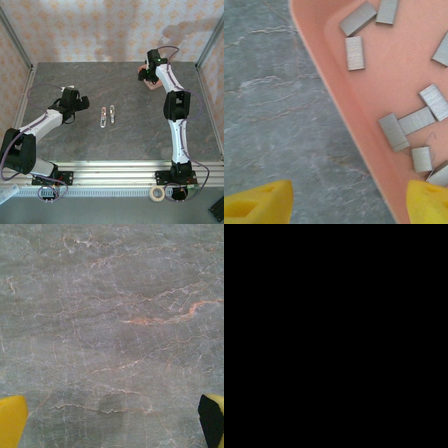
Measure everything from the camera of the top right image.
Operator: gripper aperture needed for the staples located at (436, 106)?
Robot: 1.2 cm
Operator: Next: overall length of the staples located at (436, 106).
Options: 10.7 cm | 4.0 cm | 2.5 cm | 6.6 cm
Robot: 2.5 cm
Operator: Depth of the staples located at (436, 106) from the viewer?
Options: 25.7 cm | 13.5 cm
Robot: 13.5 cm
